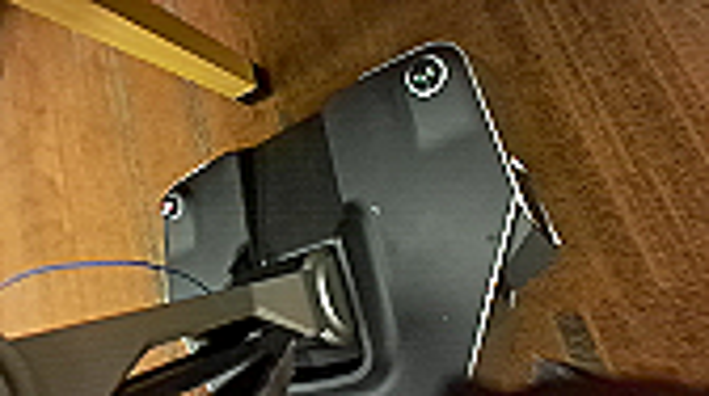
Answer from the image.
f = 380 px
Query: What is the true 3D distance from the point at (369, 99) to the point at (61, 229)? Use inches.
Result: Looks like 59.4 inches.
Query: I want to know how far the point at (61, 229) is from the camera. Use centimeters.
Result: The depth is 148.0 centimeters.
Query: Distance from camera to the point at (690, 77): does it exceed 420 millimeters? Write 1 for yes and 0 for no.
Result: 1
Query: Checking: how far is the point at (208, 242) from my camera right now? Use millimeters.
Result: It's 678 millimeters away.
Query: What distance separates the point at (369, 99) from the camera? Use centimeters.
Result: That's 55.0 centimeters.
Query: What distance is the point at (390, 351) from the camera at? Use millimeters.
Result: Somewhere near 466 millimeters.
